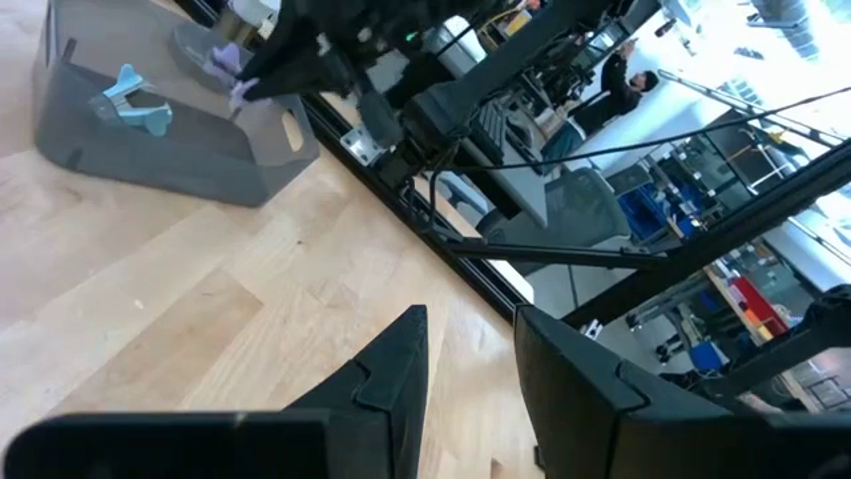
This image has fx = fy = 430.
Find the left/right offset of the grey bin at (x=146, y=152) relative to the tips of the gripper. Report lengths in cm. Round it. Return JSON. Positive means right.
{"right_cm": -22}
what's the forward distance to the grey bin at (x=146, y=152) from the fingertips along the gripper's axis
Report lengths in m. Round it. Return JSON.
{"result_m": 0.22}
